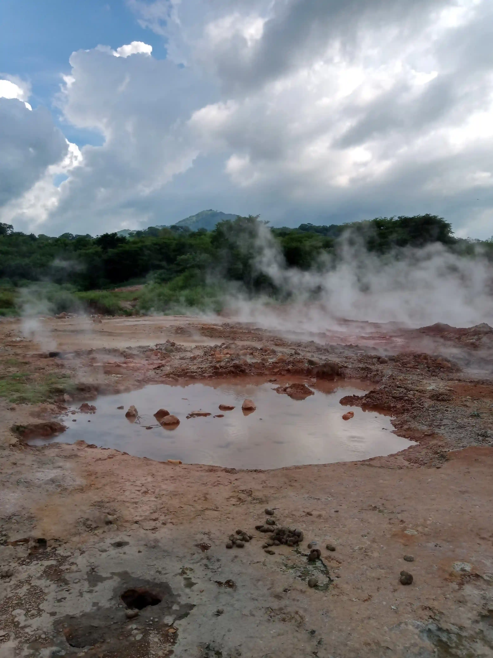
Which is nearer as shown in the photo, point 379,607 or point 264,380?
point 379,607

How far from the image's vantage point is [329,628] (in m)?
2.62

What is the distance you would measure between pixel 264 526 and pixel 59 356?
803 centimetres

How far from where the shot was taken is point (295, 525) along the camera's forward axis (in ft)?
12.3

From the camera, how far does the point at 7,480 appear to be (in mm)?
4406

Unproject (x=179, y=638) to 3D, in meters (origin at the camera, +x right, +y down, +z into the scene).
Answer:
(-0.35, 1.62, 2.56)

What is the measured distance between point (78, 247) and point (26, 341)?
2236 cm

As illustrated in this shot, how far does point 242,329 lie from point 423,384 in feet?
25.9

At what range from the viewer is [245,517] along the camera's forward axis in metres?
3.90

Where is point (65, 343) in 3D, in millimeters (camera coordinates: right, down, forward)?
(-4634, 378, 12477)

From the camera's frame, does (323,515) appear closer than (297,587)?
No

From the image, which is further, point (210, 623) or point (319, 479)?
point (319, 479)

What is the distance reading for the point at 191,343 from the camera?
13172 mm

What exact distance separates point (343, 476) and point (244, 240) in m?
23.5

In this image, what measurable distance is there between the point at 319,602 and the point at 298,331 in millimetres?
12726

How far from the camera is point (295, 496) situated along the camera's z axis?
4.32 meters

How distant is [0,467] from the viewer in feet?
15.4

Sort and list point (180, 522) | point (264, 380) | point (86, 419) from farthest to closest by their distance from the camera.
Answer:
point (264, 380), point (86, 419), point (180, 522)

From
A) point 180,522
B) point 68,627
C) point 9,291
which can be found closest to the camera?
point 68,627

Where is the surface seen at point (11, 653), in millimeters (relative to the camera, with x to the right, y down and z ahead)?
(-1174, 1624, 2439)

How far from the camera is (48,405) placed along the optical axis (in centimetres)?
706

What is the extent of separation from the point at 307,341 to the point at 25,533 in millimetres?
10305

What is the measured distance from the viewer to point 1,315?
19266mm
